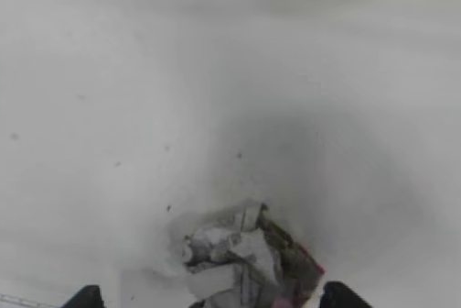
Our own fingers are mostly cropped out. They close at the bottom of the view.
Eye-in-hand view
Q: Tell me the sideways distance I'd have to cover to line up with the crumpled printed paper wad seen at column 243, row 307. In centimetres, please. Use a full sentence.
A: In the left-right direction, the crumpled printed paper wad seen at column 243, row 307 is displaced from the claw by 0.8 centimeters to the right.
